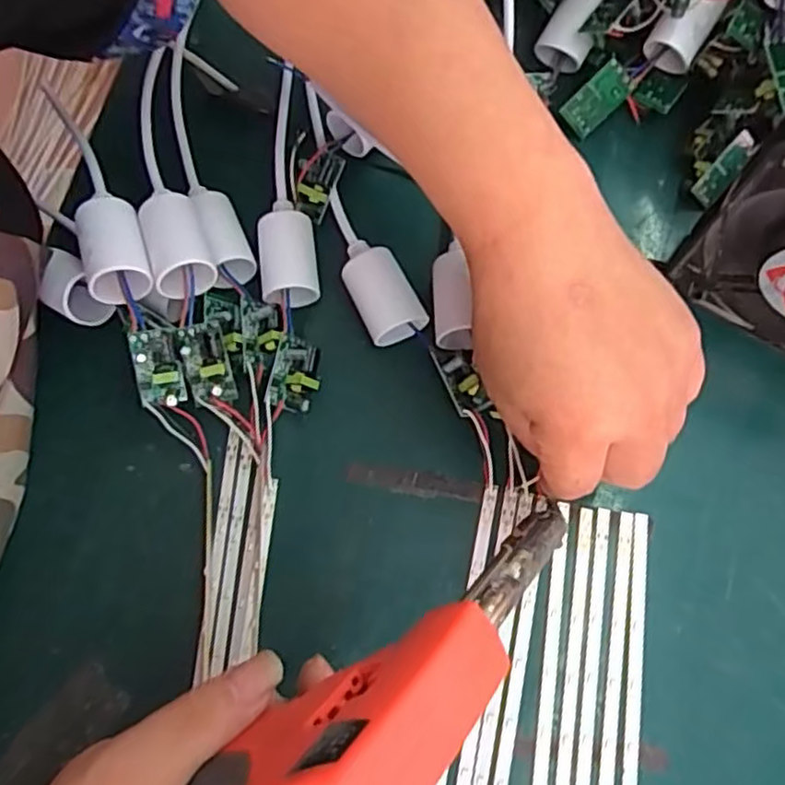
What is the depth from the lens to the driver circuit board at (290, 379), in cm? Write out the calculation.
Opposite edges: (292, 335), (274, 411)
Real size parallel to the image plane ≈ 3.9 cm
Apparent size = √((292 - 274)² + (411 - 335)²) = 78 px
Focal length ≈ 680 px
Depth = focal length × real size / apparent size = 680 × 3.9 / 78 = 34.0 cm
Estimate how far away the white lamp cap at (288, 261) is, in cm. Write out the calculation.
Opposite edges: (286, 201), (295, 308)
Real size parallel to the image plane ≈ 5.6 cm
Apparent size = √((295 - 286)² + (308 - 201)²) = 107 px
Depth = focal length × real size / apparent size = 680 × 5.6 / 107 = 35.6 cm
